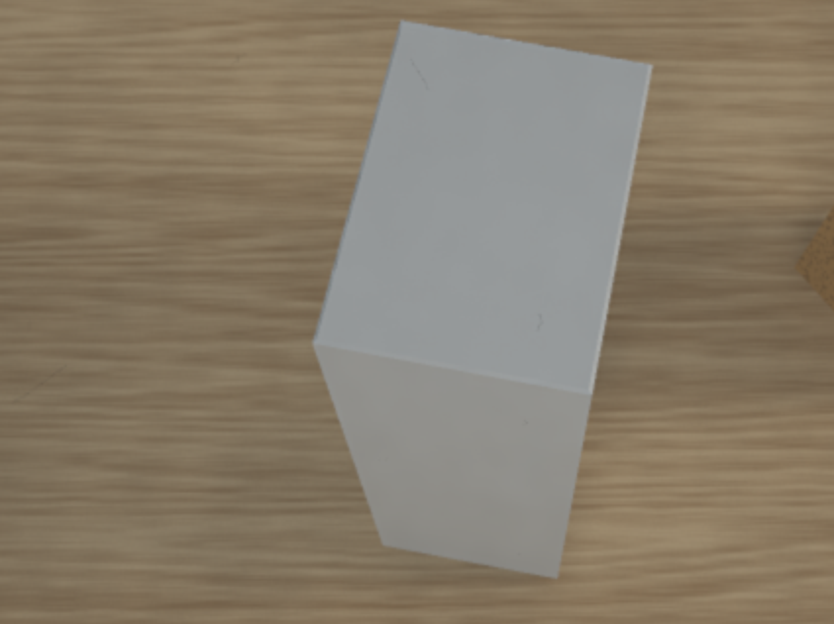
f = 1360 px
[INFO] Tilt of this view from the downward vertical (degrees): 23°
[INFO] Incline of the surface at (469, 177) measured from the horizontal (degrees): 0°
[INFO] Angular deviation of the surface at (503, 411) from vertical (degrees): 0°
